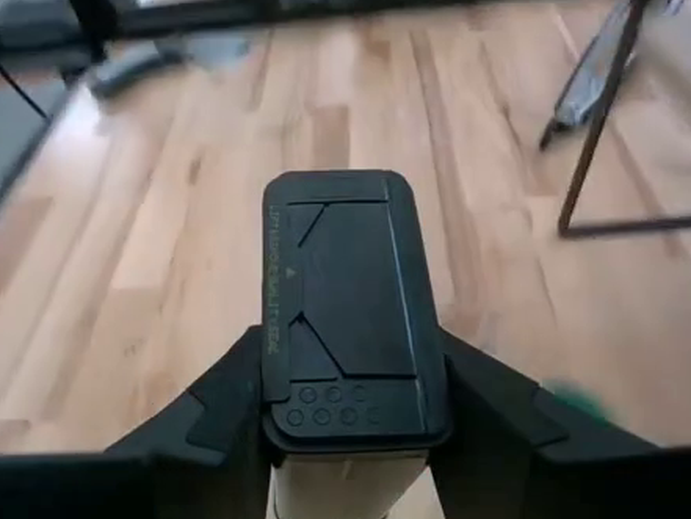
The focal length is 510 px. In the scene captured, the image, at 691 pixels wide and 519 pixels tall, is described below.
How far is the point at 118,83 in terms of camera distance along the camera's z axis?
1.825 feet

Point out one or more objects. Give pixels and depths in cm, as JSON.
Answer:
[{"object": "lid", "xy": [350, 292], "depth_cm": 9.6}]

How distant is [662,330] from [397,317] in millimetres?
283

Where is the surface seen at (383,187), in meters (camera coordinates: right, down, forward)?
(0.008, -0.015, 0.111)

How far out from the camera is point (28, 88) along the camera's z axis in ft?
1.93

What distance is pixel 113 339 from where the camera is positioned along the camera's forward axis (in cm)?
33.6

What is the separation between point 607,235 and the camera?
36.4cm

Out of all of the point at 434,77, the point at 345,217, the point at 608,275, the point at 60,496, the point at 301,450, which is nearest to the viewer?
the point at 60,496

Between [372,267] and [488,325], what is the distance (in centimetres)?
24.2

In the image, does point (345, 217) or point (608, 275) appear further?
point (608, 275)

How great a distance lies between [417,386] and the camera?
0.285 feet

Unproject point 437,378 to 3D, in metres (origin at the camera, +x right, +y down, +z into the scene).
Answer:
(0.015, 0.020, 0.085)

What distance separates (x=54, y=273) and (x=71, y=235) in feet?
0.13

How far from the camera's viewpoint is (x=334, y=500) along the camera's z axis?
0.11 m

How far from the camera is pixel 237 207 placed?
41.6 cm

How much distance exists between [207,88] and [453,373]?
0.53m

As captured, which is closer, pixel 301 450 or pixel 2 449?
pixel 301 450

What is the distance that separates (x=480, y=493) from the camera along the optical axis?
0.08 m
